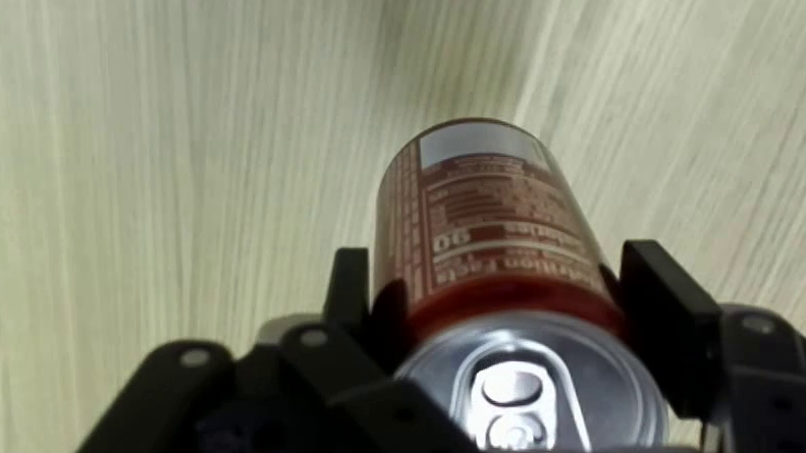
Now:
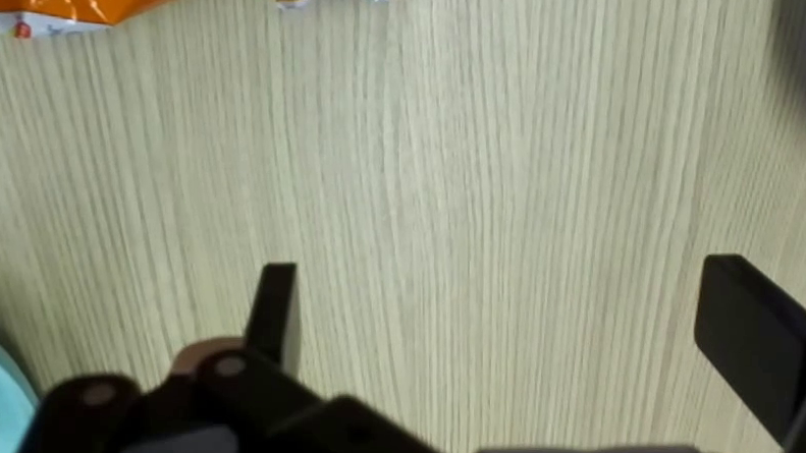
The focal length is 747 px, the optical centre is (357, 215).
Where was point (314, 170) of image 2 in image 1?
out of view
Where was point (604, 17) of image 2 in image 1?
out of view
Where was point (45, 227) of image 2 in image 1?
out of view
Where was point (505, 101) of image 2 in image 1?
out of view
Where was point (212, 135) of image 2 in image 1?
out of view
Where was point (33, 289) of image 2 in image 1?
out of view
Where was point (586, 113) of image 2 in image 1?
out of view
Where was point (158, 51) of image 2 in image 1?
out of view
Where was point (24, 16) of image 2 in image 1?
out of view
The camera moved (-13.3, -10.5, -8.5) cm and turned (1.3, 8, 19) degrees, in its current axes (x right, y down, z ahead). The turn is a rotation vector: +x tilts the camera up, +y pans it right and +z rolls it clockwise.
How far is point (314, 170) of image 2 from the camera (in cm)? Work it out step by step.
Same point in image 1: out of view, so can't triangulate
Depth by eye ≈ 29.2 cm
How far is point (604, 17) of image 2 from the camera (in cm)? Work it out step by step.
Same point in image 1: out of view, so can't triangulate
Depth by eye ≈ 28.5 cm
